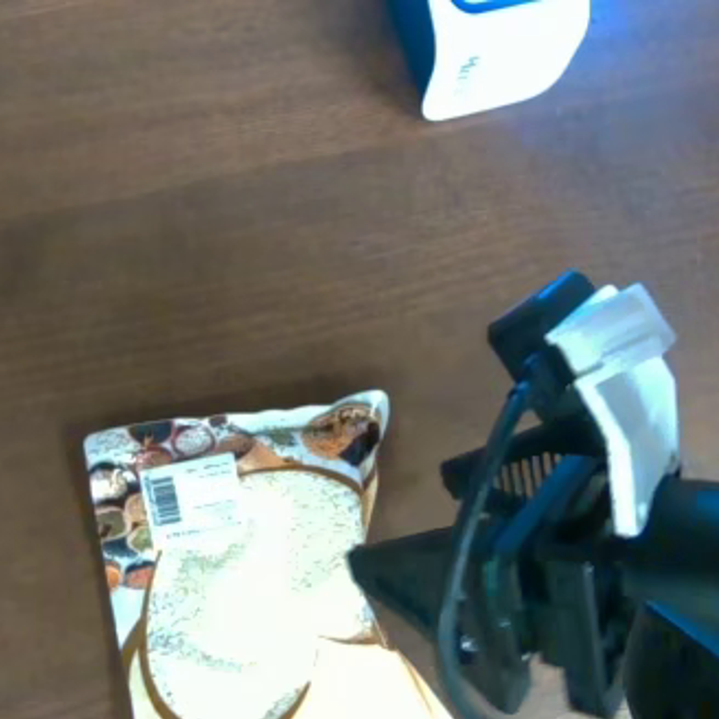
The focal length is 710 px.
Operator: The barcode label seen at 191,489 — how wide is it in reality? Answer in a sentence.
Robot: The real-world width of the barcode label seen at 191,489 is close to 48 millimetres.
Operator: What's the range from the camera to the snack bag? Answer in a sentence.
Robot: The snack bag lies at roughly 341 millimetres from the camera.
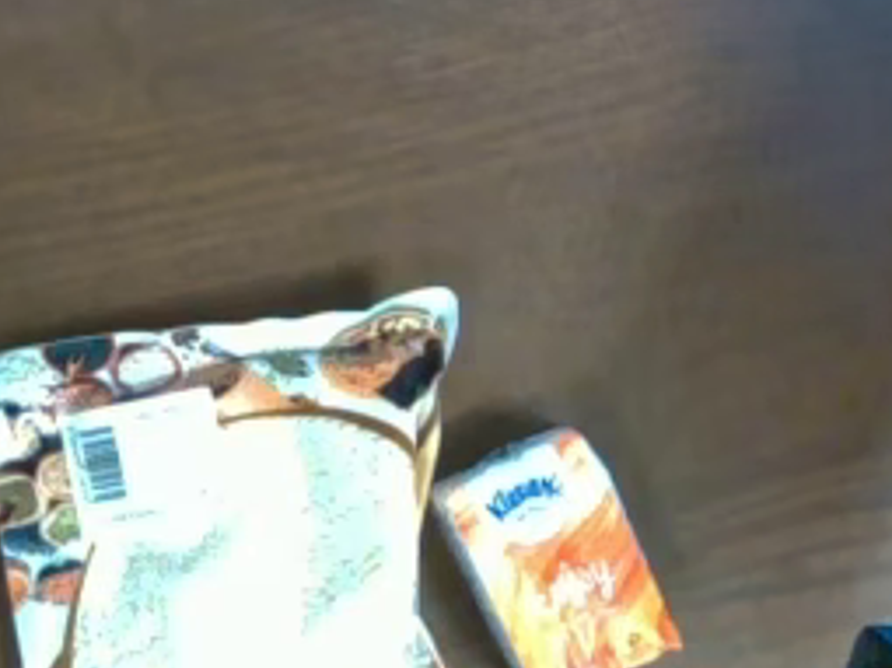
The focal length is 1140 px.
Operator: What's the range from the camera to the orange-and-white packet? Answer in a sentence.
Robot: The orange-and-white packet lies at roughly 351 millimetres from the camera.
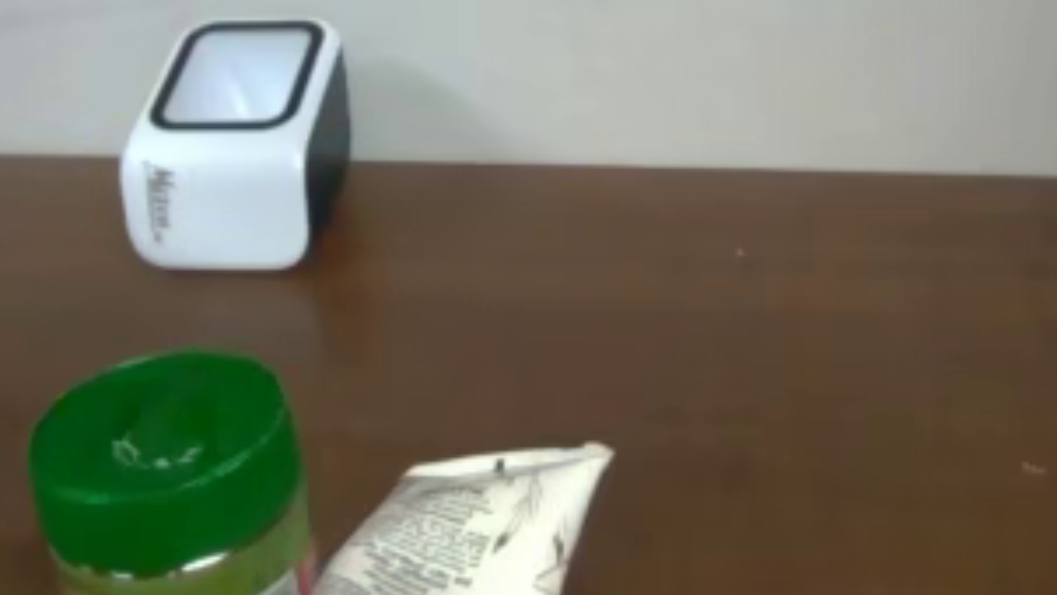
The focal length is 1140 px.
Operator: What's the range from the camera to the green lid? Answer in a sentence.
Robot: The green lid lies at roughly 281 millimetres from the camera.
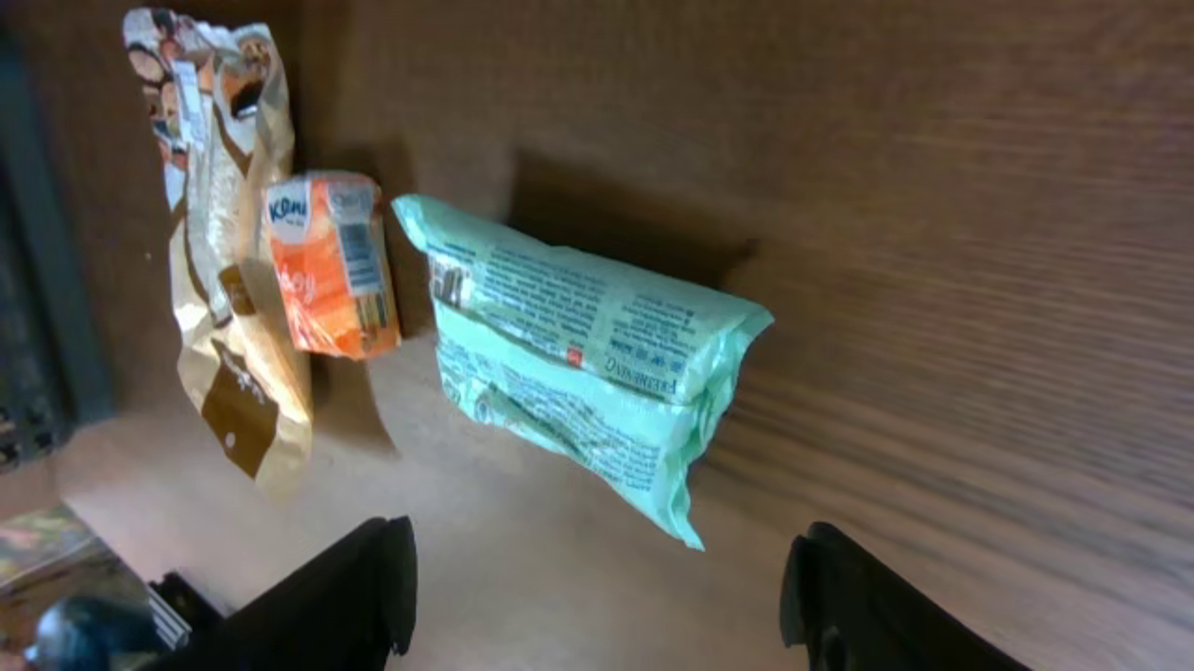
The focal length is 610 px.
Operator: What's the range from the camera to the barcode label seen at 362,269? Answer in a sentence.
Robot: The barcode label seen at 362,269 lies at roughly 246 millimetres from the camera.
